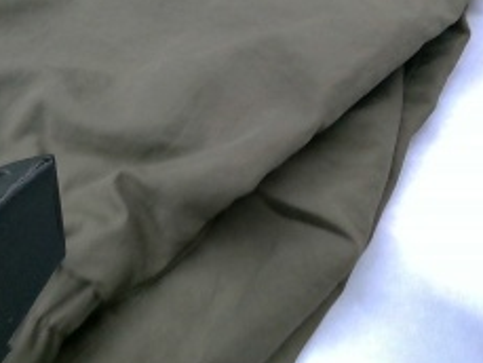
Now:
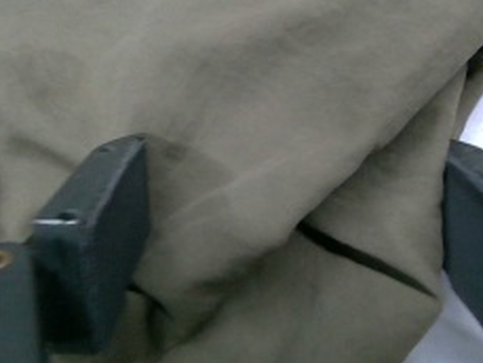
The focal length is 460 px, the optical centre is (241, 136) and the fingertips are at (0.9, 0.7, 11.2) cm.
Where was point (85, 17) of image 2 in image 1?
[118, 52]
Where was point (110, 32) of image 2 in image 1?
[138, 62]
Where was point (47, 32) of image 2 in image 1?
[90, 61]
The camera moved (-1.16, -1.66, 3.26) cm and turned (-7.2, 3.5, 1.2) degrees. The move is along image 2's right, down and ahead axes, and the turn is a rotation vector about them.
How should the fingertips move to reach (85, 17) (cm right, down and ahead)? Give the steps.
Match in image 1: (118, 52)
Lens distortion: small
Corrected for the turn = (118, 52) rotated by (7.2, -3.5, -1.2) degrees = (80, -9)
Disparity in y = -9 - 17 = -26 px
Pixels from centre = -9 - 136 = -145 px
Depth = (focal length * move down - pixels from centre * move ahead) / disparity = (460 * (-1.66) - (-145) * 3.26) / (-26) = (-763.6 - (-472.7)) / (-26) = -290.9 / (-26) = 11.2 cm
Right of the camera = (x - centre x) * depth / focal length = (85 - 241) * 11.2 / 460 = -3.8 cm
Down from the camera = (y - centre y) * depth / focal length = (17 - 136) * 11.2 / 460 = -2.9 cm
From the fingertips = (right, down, depth) - fingertips = (-3.8, -2.9, 11.2) - (0.9, 0.7, 11.2) = (-4.7, -3.6, 0.0) cm
Between the fingers? no
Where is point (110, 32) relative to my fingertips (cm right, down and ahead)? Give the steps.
Match in image 1: (138, 62)
Lens distortion: small
Corrected for the turn = (138, 62) rotated by (7.2, -3.5, -1.2) degrees = (102, 2)
Disparity in y = 2 - 32 = -30 px
Pixels from centre = 2 - 136 = -134 px
Depth = (focal length * move down - pixels from centre * move ahead) / disparity = (460 * (-1.66) - (-134) * 3.26) / (-30) = (-763.6 - (-436.84)) / (-30) = -326.76 / (-30) = 10.9 cm
Right of the camera = (x - centre x) * depth / focal length = (110 - 241) * 10.9 / 460 = -3.1 cm
Down from the camera = (y - centre y) * depth / focal length = (32 - 136) * 10.9 / 460 = -2.5 cm
From the fingertips = (right, down, depth) - fingertips = (-3.1, -2.5, 10.9) - (0.9, 0.7, 11.2) = (-4.0, -3.2, -0.3) cm
Between the fingers? no
